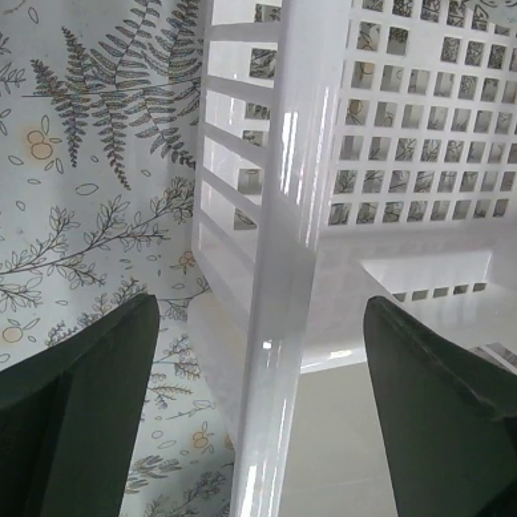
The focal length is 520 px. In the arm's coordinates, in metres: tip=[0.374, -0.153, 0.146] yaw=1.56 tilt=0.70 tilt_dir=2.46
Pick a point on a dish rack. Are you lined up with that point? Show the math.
Dish rack: pixel (411, 150)
Where the gripper would land if lowered vertically: (258, 302)
Offset right in the picture ≈ 0.166 m
Offset up in the picture ≈ 0.012 m
Picture right, in the arm's axes = (cos(yaw), sin(yaw)) = (cos(1.56), sin(1.56)) = (0.011, 1.000)
Picture up, in the arm's axes = (-sin(yaw), cos(yaw)) = (-1.000, 0.011)
Move = offset right * picture right + offset up * picture up = 0.166 * (0.011, 1.000) + 0.012 * (-1.000, 0.011) = (-0.010, 0.166) m
Goal = tip + move = (0.374, -0.153) + (-0.010, 0.166) = (0.364, 0.013) m
Distance to move = sqrt((-0.010)^2 + 0.166^2) = 0.166 m
Lined up (within 0.02 m)? 0.166 >= 0.02, so no
